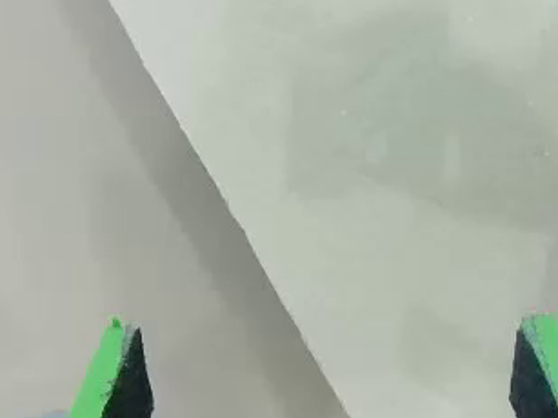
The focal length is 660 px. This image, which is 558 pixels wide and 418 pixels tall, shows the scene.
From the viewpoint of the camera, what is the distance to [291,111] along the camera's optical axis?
7.46 inches

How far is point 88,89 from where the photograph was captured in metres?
0.260

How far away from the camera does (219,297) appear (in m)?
0.249

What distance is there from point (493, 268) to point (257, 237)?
0.257ft

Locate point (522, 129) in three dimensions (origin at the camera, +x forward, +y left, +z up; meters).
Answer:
(0.148, -0.058, 0.018)

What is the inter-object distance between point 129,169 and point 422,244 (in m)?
0.130

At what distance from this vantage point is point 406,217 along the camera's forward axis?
17.5 centimetres

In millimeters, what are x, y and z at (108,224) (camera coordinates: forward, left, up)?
(257, 68, -7)

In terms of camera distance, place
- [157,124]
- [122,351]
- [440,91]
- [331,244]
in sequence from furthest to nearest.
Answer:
[157,124]
[331,244]
[440,91]
[122,351]

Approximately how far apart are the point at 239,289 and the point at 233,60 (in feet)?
0.297

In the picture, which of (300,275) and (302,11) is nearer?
(302,11)

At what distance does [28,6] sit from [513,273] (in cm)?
22.6

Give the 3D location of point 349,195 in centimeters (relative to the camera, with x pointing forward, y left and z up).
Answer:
(18.4, -2.0, 0.4)

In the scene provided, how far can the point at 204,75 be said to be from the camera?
0.677 feet

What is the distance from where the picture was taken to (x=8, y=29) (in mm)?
268

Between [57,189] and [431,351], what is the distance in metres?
0.164

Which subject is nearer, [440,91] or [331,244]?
[440,91]

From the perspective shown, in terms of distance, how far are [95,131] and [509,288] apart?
0.173 meters

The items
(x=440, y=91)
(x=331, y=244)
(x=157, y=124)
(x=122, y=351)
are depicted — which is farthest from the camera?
(x=157, y=124)

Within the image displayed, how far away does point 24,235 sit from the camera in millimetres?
264

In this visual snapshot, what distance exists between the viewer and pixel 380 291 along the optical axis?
0.186 m

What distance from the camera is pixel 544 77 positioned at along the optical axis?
14.1cm
